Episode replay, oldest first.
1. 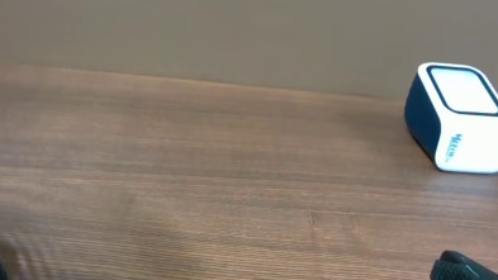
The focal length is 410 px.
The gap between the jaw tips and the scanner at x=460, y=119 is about 44 cm.
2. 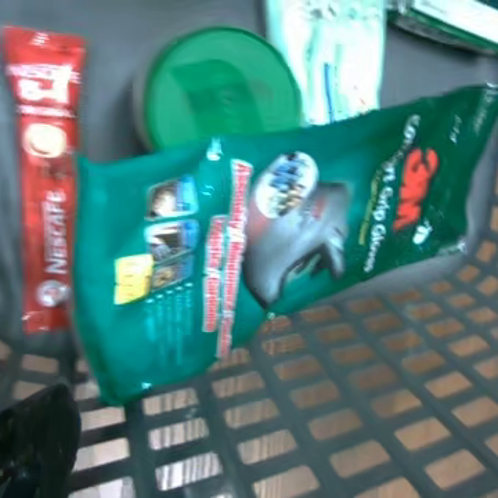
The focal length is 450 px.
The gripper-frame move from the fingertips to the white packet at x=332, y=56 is 1 cm to the right, 6 cm up and 21 cm forward.
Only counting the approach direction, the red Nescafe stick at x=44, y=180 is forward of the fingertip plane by 15 cm.
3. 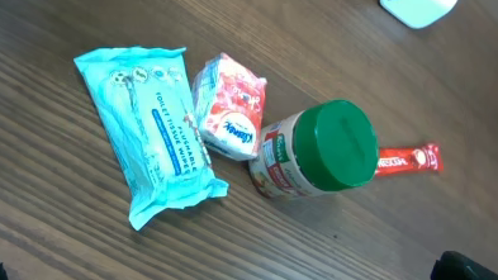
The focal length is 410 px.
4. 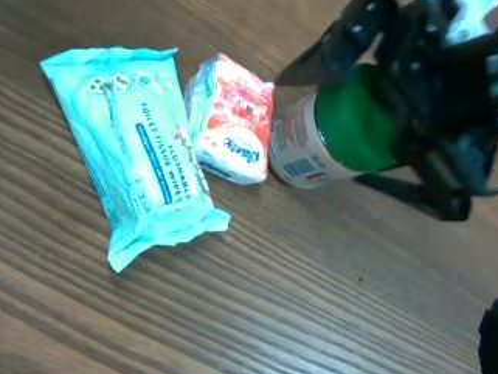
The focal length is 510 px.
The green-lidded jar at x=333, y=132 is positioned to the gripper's right.
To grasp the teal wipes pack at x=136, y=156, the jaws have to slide left.
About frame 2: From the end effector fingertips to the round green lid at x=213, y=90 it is 14 cm.
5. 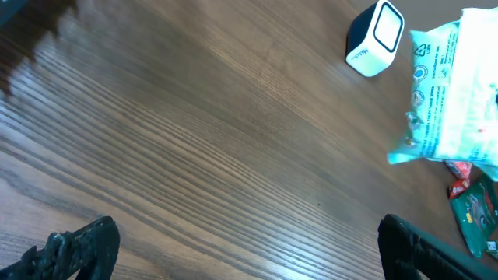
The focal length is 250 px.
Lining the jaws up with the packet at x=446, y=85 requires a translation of 14 cm to the right and 3 cm up.
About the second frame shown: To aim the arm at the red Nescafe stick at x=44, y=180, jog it 14 cm to the left and 0 cm up.
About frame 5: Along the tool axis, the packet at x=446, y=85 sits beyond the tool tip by 10 cm.
